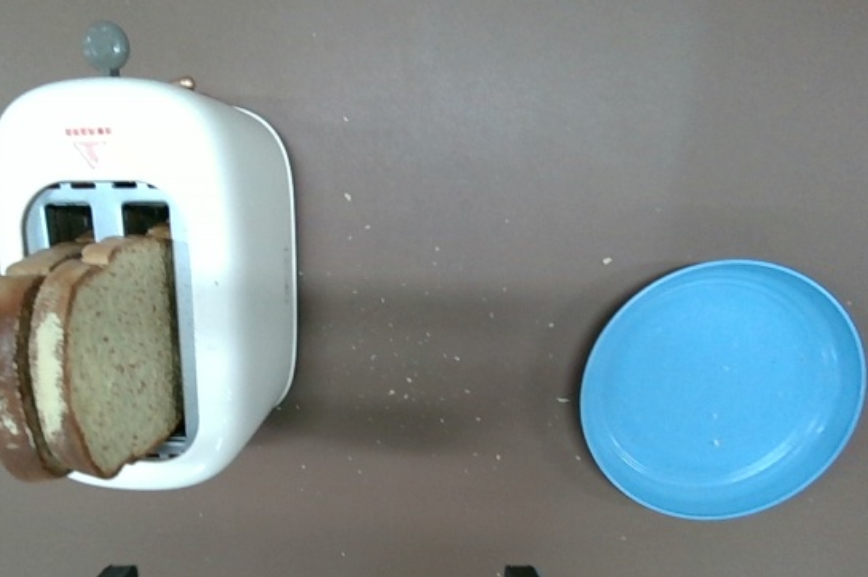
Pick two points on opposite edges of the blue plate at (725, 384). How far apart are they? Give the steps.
Actual span ~ 19.6 cm
Edges: (722, 262), (722, 518)
Span in pixels = 518 - 262 = 256 px
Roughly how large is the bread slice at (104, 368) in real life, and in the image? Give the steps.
Actual span ~ 10.6 cm
Edges: (95, 244), (112, 475)
Span in pixels = sqrt((112 - 95)**2 + (475 - 244)**2) = 232 px
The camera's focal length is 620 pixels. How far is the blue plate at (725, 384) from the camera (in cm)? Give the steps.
Distance from the camera = focal length * actual span / span in pixels = 620 * 19.6 / 256 = 47.5 cm
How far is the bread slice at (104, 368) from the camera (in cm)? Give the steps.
Distance from the camera = focal length * actual span / span in pixels = 620 * 10.6 / 232 = 28.3 cm
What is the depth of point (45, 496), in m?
0.541
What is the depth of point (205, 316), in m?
0.318
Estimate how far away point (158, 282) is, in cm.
31.6
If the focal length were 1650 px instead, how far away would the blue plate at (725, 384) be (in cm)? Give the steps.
Distance from the camera = focal length * actual span / span in pixels = 1650 * 19.6 / 256 = 126.3 cm
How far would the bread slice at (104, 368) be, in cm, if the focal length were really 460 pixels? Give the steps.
Distance from the camera = focal length * actual span / span in pixels = 460 * 10.6 / 232 = 21.0 cm
